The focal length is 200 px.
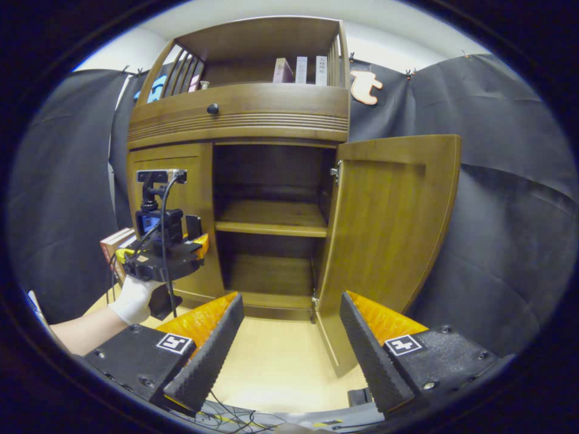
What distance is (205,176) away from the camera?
0.392 metres

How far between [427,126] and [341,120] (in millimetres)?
759

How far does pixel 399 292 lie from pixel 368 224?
0.397 ft

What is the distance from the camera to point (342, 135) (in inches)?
13.75

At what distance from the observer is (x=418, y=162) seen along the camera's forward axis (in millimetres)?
152

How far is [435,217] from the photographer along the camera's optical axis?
13.5cm

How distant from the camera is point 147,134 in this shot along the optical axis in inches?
13.20

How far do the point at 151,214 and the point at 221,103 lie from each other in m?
0.295

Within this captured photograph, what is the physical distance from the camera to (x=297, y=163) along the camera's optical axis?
68.4cm

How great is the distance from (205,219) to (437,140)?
45.8 cm

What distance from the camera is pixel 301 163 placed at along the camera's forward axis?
2.243 feet

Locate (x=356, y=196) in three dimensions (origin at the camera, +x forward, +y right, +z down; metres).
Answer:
(0.302, 0.110, -0.039)

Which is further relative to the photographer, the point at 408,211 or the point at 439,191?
the point at 408,211

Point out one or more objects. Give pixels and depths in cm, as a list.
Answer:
- brown wooden shoe cabinet [242, 114]: 34.2 cm

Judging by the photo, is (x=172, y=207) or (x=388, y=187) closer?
(x=388, y=187)

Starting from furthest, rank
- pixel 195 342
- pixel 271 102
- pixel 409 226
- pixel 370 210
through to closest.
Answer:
1. pixel 271 102
2. pixel 370 210
3. pixel 409 226
4. pixel 195 342

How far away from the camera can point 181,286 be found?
506 mm

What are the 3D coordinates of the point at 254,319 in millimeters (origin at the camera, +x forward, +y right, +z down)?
(559, -119, 392)
